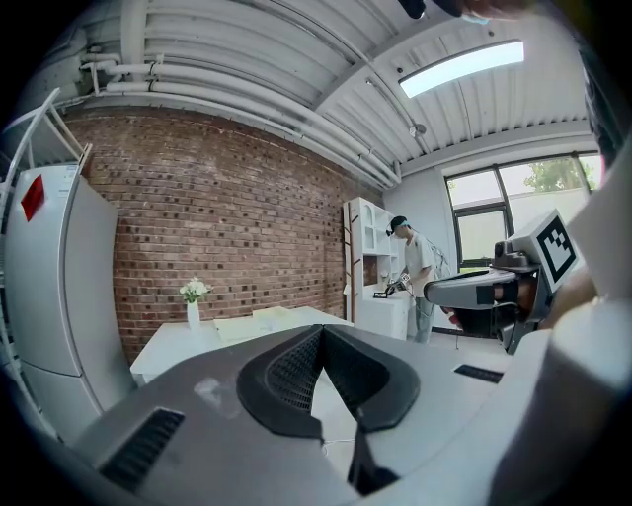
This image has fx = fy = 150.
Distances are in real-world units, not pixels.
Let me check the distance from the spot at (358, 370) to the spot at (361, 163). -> About 224 cm
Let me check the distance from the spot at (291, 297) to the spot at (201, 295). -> About 74 cm
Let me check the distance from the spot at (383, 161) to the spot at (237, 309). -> About 287 cm
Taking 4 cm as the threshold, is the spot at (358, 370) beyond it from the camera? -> Yes
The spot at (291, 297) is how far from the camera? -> About 133 cm
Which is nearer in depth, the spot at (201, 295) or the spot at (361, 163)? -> The spot at (201, 295)
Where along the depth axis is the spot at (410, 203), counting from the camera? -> About 226 cm
